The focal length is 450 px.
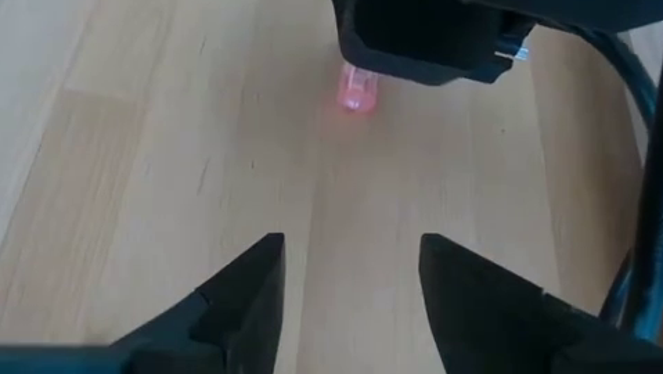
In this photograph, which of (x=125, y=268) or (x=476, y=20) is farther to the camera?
(x=125, y=268)

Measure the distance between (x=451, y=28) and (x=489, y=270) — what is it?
0.090 meters

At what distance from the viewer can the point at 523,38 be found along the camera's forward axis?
0.148m

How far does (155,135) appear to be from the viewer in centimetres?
22.9

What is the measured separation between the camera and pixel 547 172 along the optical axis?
11.03 inches

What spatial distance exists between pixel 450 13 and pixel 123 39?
7.46 inches

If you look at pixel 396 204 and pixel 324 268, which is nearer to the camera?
pixel 324 268

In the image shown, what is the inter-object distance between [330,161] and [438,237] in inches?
5.74

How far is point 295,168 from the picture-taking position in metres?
0.240

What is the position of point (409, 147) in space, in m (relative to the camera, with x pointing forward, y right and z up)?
(0.263, 0.044, 0.023)

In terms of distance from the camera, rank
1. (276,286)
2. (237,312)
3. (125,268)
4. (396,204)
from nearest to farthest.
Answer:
1. (237,312)
2. (276,286)
3. (125,268)
4. (396,204)

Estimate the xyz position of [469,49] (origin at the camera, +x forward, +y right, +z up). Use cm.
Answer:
(14.6, 4.4, 4.5)

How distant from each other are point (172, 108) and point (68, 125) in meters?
0.052

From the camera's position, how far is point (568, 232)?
266 mm

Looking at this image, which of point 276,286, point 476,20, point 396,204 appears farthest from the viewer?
point 396,204

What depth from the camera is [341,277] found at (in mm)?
222

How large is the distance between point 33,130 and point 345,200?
162mm

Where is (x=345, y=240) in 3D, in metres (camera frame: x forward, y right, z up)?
(0.231, 0.007, -0.027)

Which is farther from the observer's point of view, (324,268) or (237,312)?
(324,268)

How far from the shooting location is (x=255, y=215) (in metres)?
0.224

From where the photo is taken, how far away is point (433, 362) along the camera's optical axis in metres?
0.217

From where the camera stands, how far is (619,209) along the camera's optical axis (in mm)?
282

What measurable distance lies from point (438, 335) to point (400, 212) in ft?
0.497
